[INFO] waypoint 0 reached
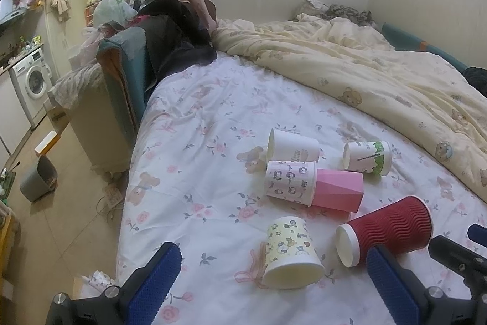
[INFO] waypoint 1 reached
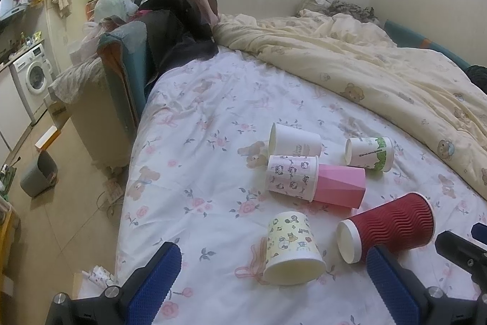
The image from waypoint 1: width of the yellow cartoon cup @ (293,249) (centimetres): 5.7
